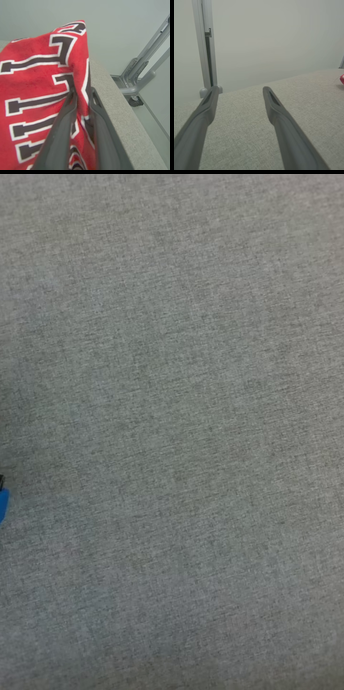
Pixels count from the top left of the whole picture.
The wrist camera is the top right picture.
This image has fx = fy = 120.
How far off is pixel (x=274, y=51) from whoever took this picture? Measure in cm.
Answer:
Roughly 64.4 cm from the viewpoint.
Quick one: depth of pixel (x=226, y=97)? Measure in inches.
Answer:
Pixel (x=226, y=97) sits about 10.5 in away.
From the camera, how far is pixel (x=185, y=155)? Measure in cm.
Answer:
Depth: 4.9 cm.
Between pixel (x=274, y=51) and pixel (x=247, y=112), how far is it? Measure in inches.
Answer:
Somewhere around 19.5 in.
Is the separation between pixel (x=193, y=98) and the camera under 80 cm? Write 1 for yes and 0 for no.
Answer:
1
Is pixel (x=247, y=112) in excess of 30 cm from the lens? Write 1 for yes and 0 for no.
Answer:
0
